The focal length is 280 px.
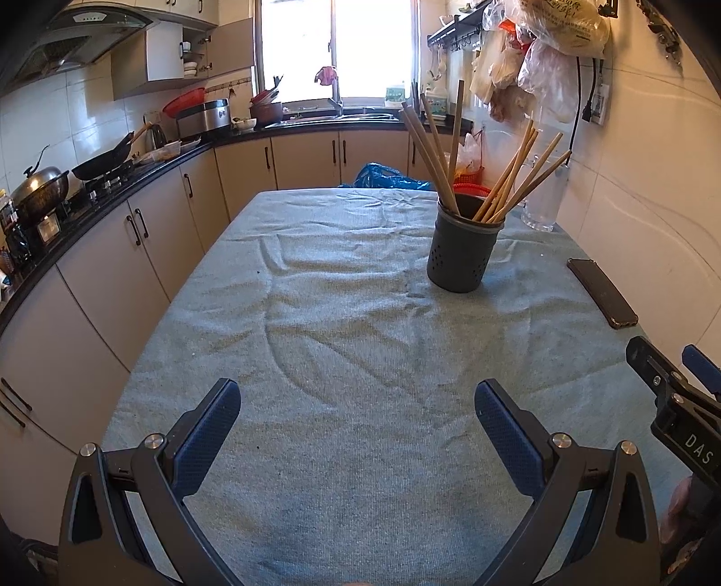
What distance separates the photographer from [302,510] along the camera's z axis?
15.1 centimetres

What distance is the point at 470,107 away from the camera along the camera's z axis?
1.140 metres

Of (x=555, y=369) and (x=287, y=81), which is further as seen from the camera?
(x=287, y=81)

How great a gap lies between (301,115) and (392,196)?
5.045ft

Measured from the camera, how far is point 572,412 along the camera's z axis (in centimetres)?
19.5

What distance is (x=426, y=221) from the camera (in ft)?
1.542

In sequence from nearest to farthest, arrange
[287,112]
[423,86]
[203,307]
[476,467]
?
[476,467]
[203,307]
[423,86]
[287,112]

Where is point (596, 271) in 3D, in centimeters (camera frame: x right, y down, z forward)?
(42.6, -5.3, 35.8)

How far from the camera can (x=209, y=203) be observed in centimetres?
131.0

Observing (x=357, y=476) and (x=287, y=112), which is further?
(x=287, y=112)

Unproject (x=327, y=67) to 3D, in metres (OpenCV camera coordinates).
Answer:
(-0.188, -1.412, 1.231)

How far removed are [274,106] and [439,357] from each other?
1.833 metres

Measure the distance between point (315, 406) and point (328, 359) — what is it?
5.0 centimetres

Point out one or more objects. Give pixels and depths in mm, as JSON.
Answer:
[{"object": "cloth", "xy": [343, 316], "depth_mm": 296}, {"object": "holder", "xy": [464, 253], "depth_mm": 289}]

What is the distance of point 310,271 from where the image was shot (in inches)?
13.99

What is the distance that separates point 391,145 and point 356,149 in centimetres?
18.3

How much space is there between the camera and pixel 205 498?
0.147m

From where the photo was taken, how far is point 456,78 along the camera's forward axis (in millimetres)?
1155
